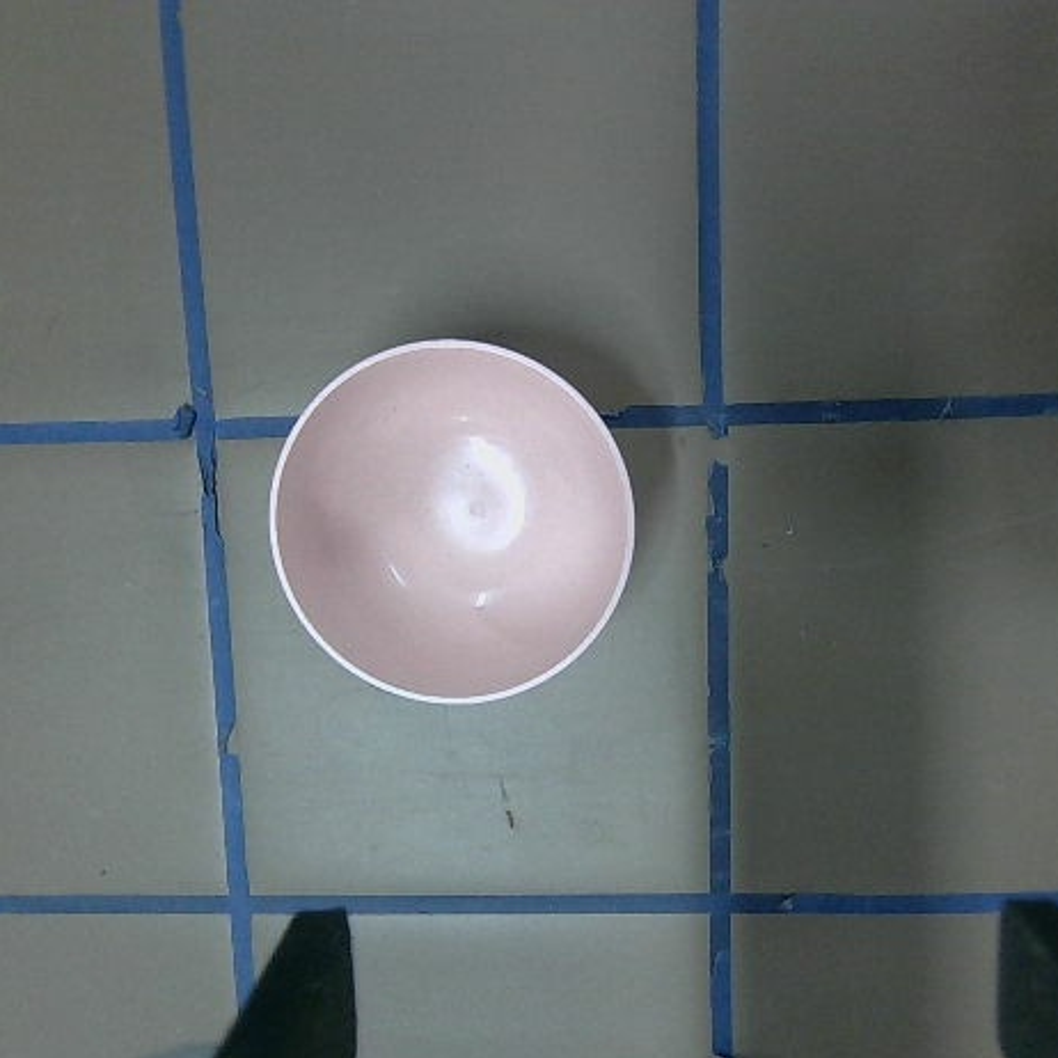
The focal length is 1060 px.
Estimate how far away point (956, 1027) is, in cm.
52.3
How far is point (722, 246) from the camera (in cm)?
47.5
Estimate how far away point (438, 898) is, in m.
0.53
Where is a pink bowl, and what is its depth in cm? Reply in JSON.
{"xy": [454, 509], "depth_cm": 48.8}
